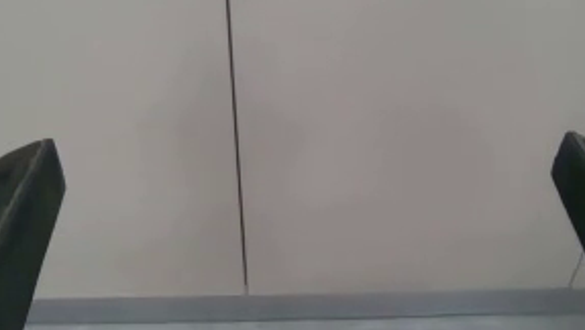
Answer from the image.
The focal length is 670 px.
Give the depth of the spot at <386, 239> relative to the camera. Maybe 79.9 cm.
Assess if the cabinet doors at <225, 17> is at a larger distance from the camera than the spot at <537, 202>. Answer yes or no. no
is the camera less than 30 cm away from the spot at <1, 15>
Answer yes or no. no
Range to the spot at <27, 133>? Approximately 66.8 cm.
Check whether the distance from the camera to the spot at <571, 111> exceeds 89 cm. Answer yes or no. no
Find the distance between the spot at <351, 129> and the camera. I'd say 69.2 cm.
